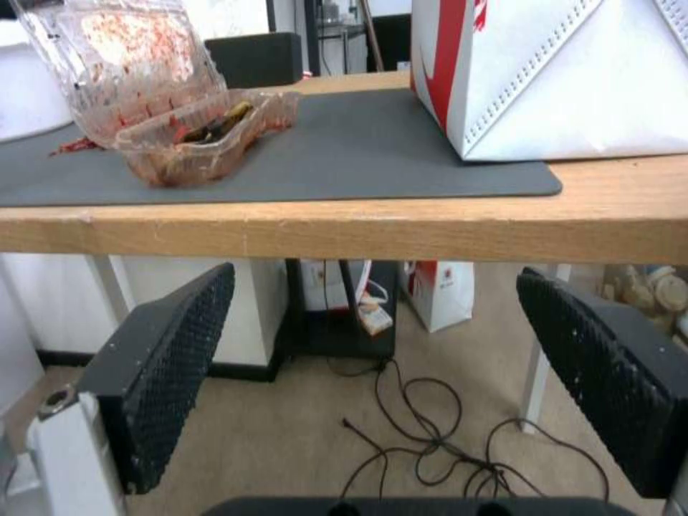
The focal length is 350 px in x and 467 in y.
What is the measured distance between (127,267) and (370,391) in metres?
0.88

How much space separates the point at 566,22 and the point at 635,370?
0.22 metres

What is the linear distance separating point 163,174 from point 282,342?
103.7 centimetres

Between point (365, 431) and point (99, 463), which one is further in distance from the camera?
point (365, 431)

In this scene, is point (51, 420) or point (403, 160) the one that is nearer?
point (51, 420)

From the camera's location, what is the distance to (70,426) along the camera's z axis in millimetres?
62

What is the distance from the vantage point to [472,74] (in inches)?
9.37

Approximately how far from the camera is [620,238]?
0.619 ft

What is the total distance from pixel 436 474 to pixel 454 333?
0.50m

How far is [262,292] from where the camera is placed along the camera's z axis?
3.906 ft

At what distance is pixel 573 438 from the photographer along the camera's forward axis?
1.00 m

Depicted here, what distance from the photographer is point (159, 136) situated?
12.13 inches

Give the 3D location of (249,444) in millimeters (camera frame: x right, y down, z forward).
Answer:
(-293, 424, 1063)

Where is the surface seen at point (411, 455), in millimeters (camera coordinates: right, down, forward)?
(189, 419, 991)

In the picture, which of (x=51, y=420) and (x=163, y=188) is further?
(x=163, y=188)

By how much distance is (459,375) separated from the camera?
3.906 ft

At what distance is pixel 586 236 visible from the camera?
19.2cm

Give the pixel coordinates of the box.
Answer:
(204,136)
